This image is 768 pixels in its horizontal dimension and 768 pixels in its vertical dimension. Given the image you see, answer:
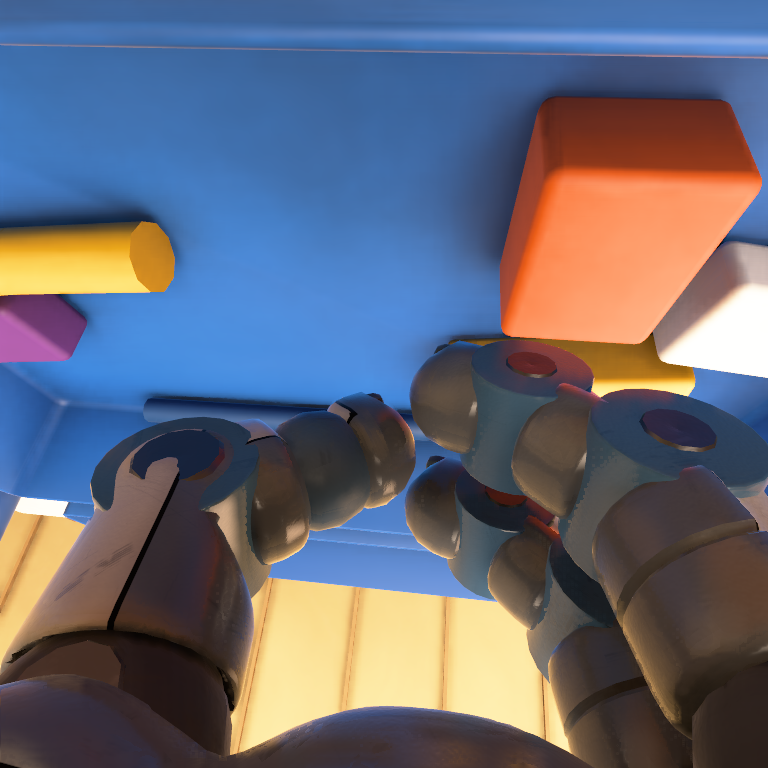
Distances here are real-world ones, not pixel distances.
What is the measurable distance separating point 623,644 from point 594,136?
107 millimetres

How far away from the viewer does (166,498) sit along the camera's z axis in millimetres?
71

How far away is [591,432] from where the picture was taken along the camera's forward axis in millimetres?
69

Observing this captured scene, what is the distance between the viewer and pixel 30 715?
3.8 cm

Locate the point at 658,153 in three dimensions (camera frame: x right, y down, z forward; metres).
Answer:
(0.063, -0.053, 0.110)

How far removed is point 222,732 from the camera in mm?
56

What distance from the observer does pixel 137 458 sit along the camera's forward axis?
7.9cm

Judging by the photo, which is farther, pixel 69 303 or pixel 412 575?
pixel 412 575

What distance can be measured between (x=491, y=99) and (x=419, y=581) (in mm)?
530

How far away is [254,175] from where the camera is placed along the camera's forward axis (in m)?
0.158

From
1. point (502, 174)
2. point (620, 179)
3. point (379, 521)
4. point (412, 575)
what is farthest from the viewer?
point (412, 575)

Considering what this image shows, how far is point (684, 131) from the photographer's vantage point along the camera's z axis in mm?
113

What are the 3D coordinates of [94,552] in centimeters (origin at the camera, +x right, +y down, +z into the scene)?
(-3.8, 2.2, 6.3)

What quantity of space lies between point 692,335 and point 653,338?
33 mm

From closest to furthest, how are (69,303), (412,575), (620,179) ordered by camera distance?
(620,179) < (69,303) < (412,575)

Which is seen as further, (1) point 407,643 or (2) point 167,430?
(1) point 407,643

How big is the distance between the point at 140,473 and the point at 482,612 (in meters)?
1.180

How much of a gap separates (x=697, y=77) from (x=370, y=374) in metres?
0.182

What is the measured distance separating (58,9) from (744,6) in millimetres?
82

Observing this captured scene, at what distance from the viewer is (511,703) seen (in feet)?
3.340

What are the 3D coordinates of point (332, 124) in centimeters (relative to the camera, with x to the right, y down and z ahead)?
(-1.5, -7.5, 13.9)

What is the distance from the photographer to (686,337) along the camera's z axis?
0.560 feet

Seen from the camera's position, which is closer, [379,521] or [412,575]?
[379,521]
